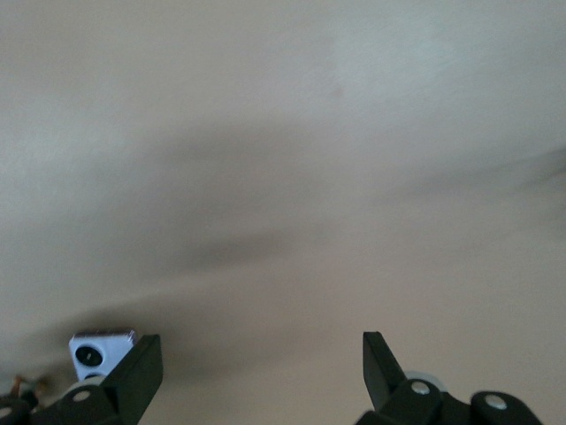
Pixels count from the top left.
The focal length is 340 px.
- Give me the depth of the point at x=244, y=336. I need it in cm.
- roughly 41.0 cm
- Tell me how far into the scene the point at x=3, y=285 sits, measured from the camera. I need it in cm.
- roughly 39.3 cm
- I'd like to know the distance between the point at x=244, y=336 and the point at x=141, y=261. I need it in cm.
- roughly 14.9 cm
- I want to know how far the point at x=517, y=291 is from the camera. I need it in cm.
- roughly 38.7 cm
